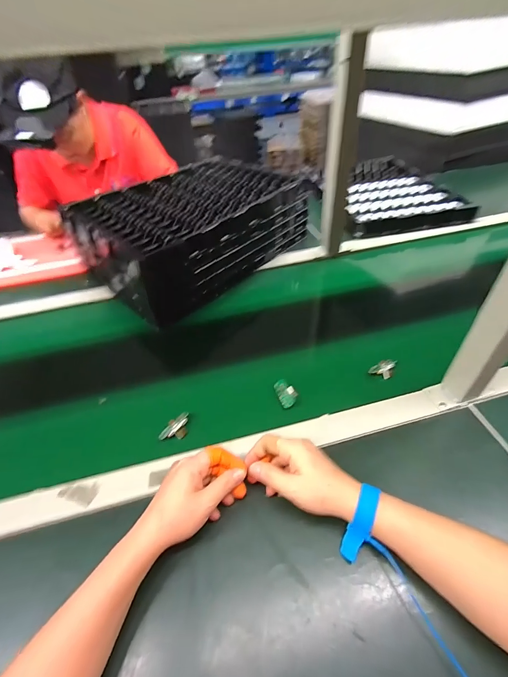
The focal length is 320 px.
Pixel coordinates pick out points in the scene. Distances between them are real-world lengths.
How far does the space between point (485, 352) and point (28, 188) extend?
1135 mm

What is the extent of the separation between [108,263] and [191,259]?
169 mm

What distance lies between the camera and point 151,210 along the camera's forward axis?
0.695 metres

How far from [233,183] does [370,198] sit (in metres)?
0.414

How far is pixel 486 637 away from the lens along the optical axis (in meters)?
0.278

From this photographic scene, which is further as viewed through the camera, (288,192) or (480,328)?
(288,192)

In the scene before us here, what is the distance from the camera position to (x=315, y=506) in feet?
1.093

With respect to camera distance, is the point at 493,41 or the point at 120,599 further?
the point at 493,41

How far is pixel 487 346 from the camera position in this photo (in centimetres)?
39.5

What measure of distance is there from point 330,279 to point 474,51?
2.547 feet

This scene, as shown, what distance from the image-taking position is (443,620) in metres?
0.296

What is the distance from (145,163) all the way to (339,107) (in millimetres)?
588

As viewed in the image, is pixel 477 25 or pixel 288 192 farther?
pixel 477 25

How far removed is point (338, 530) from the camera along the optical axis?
0.359m

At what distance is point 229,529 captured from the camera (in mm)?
361

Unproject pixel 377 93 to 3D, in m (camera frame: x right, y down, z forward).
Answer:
(0.402, -0.801, 1.048)

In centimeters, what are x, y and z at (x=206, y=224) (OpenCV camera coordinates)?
(-9.4, -22.8, 64.0)

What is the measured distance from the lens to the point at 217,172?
84.7cm

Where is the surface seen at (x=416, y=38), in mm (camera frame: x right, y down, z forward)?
(482, -893, 954)

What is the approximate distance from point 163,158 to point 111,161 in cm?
14.2

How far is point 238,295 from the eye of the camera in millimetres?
754

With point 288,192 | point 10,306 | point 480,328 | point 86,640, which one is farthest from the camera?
point 10,306

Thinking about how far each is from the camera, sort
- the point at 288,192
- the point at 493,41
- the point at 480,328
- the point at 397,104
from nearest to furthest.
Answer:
1. the point at 480,328
2. the point at 288,192
3. the point at 493,41
4. the point at 397,104
